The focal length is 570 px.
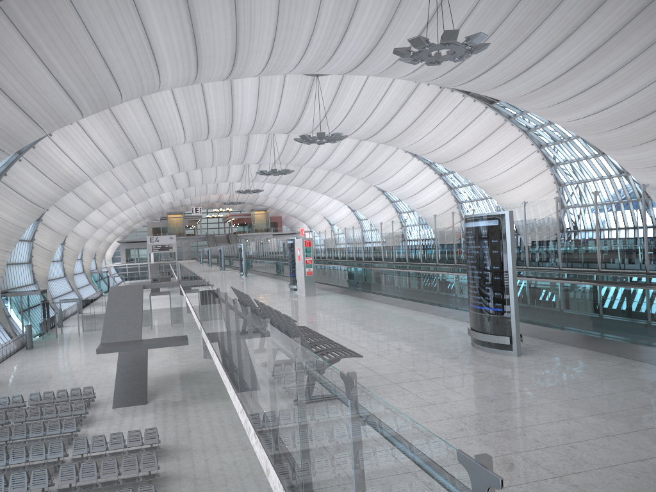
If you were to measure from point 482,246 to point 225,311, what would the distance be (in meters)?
3.50

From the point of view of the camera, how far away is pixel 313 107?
46.3m

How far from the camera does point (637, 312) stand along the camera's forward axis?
6.80m

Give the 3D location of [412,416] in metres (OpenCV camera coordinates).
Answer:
(0.76, 1.53, 5.11)

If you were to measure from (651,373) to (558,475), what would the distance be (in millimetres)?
3117

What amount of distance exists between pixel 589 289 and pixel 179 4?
22.3 meters

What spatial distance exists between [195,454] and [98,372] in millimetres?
16625

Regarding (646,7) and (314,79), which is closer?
(646,7)

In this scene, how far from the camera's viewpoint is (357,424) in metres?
2.16

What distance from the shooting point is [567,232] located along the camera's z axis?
398 inches

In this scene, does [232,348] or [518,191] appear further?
[518,191]

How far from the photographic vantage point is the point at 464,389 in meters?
5.90

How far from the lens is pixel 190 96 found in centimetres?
4146

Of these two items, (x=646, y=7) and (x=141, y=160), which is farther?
(x=141, y=160)

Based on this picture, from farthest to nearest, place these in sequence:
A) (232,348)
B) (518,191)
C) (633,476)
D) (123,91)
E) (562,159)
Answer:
(518,191), (562,159), (123,91), (232,348), (633,476)

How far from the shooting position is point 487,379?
624 centimetres

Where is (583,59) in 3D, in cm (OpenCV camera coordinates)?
(1434, -1049, 3192)

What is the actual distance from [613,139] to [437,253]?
29246 mm

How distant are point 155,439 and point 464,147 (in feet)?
133

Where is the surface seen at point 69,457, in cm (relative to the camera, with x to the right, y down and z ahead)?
(-857, 702, 1883)

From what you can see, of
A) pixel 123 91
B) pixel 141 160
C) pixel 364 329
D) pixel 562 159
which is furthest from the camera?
pixel 141 160

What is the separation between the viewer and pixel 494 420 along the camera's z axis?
4851 millimetres

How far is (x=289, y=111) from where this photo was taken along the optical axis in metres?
46.2
